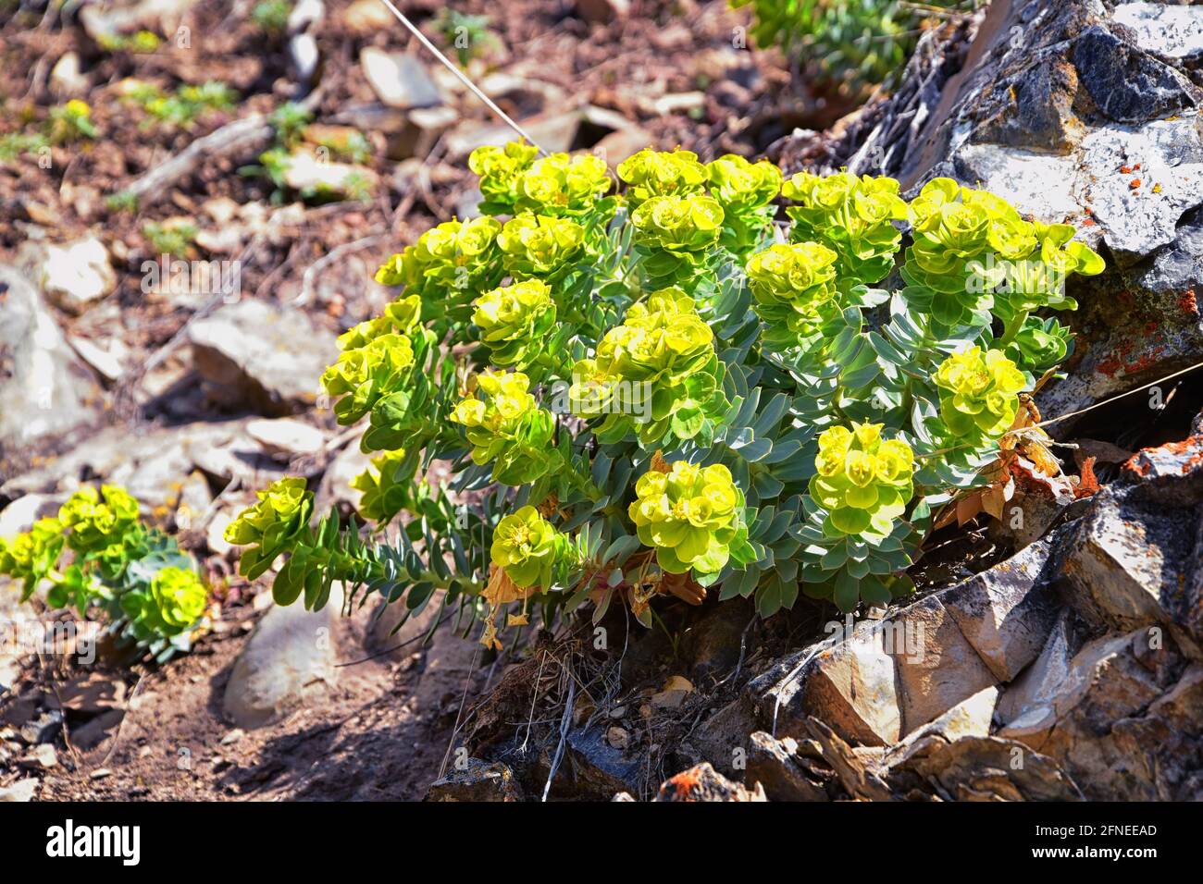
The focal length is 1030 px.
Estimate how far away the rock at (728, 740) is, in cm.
258.4
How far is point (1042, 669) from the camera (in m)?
2.316
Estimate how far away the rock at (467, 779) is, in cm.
267.6
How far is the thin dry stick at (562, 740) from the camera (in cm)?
277.3
